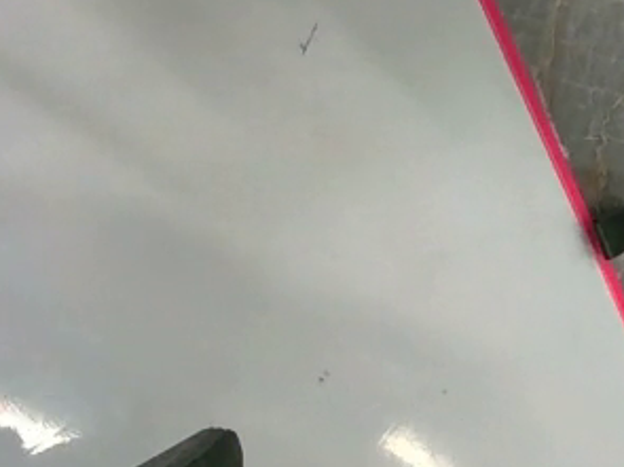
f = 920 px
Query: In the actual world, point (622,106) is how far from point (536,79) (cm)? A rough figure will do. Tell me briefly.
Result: ~3 cm
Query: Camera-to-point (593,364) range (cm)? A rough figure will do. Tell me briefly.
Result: That's 31 cm.
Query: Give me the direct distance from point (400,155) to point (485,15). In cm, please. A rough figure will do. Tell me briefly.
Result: Just about 5 cm.
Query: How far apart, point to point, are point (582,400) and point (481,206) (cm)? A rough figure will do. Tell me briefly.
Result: It's about 8 cm.
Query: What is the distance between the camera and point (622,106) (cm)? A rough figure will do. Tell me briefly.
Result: It's roughly 31 cm from the lens.
